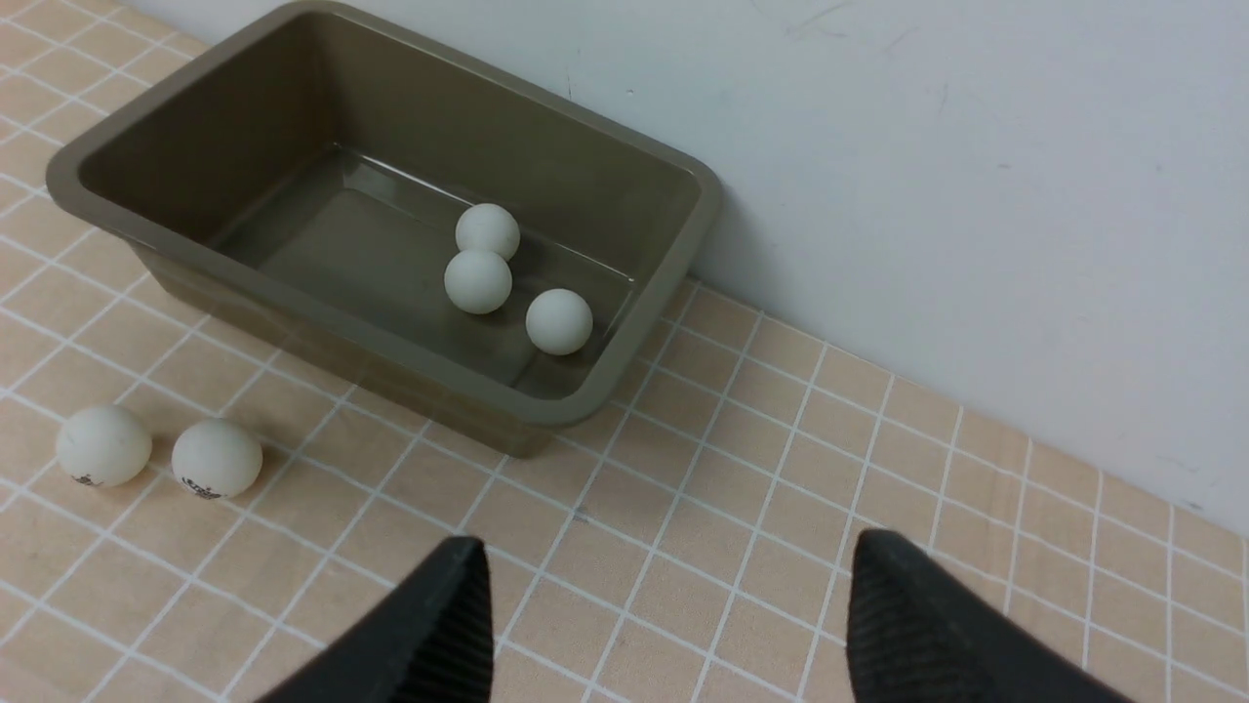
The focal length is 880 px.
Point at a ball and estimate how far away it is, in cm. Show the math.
Location: (101, 437)
Edge pixels: (103, 405), (103, 485)
Apparent size = 485 − 405 = 80 px
Physical size ≈ 3.8 cm
Distance = focal length × physical size / apparent size = 880 × 3.8 / 80 = 41.8 cm
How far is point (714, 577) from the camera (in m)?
0.475
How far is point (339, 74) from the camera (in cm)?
59.5
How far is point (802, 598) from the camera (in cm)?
47.7
